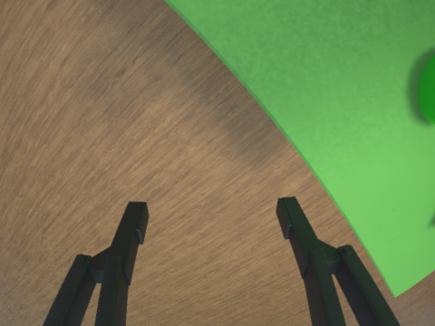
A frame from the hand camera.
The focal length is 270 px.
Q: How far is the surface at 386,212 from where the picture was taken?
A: 192 millimeters.
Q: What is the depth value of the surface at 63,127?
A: 812 millimeters.
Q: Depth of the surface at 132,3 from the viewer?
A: 644 millimeters.
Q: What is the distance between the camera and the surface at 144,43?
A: 702 millimeters.
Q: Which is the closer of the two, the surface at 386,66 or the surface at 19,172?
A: The surface at 386,66.
